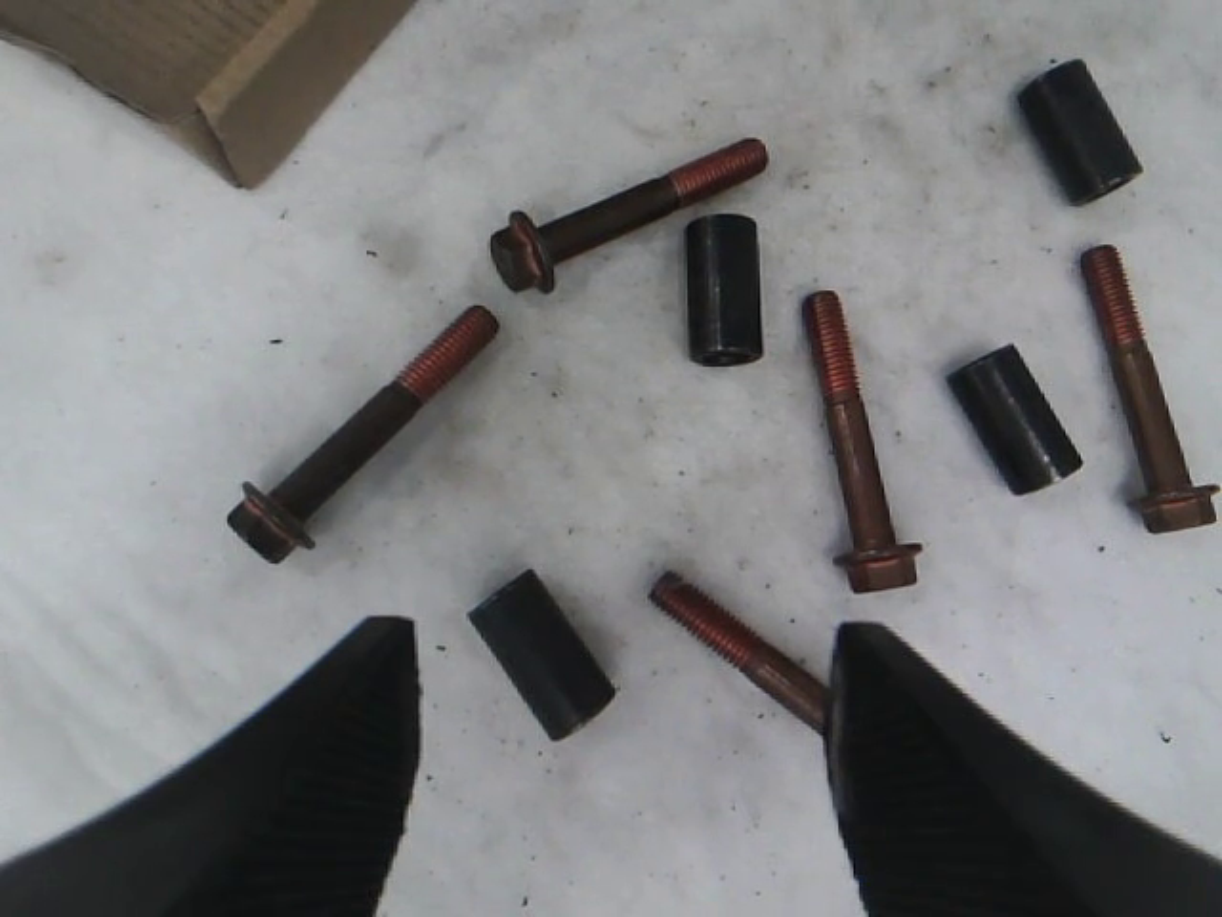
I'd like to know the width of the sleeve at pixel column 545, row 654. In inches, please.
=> 0.6
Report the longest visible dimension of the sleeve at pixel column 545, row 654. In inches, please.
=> 1.3
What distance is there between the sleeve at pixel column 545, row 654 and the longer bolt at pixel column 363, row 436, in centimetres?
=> 6.2
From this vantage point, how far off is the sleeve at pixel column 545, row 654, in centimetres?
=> 20.1
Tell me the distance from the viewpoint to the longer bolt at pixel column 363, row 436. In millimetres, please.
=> 210
